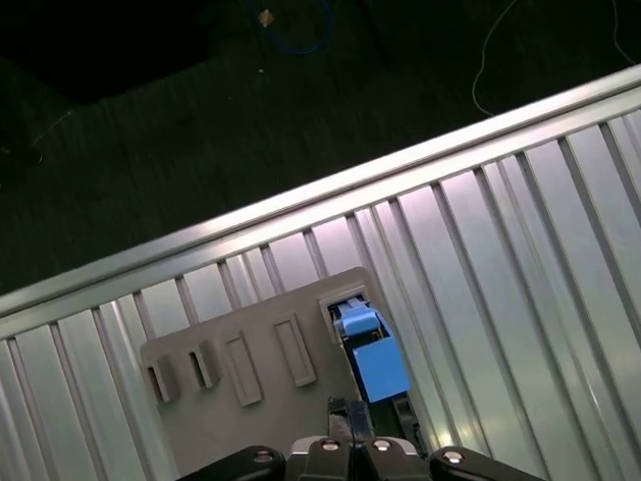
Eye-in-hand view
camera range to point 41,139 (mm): 1182
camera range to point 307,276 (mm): 348
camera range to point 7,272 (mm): 1168
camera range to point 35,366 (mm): 347
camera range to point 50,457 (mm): 342
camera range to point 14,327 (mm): 350
